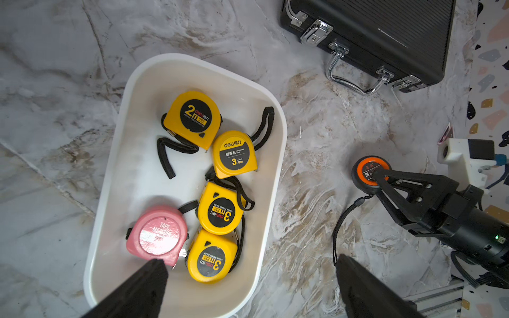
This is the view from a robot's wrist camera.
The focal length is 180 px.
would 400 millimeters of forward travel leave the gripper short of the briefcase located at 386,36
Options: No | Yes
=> No
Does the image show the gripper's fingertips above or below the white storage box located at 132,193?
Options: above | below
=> below
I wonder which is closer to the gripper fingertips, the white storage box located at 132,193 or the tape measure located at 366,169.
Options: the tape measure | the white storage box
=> the white storage box
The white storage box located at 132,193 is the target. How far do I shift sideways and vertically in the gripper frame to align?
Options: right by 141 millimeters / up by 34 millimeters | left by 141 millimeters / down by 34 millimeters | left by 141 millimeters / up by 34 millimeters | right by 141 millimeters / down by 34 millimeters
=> left by 141 millimeters / down by 34 millimeters
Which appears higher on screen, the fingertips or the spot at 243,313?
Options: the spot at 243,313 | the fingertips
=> the fingertips
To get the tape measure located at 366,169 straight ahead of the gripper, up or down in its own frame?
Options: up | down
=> down
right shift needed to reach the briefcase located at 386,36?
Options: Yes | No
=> Yes
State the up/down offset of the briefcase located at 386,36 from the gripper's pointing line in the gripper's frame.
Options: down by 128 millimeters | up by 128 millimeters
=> up by 128 millimeters
